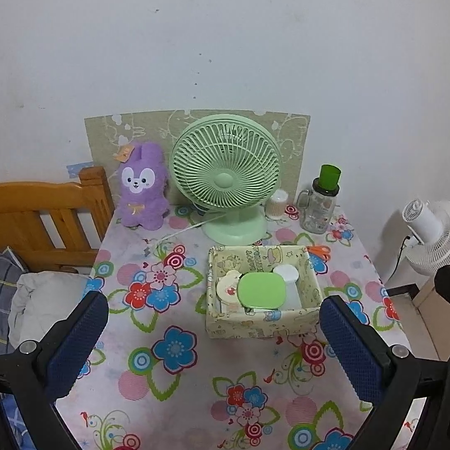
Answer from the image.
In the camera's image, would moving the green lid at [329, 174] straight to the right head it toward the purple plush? No
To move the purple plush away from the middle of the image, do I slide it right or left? Left
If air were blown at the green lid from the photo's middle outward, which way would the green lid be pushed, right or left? Right
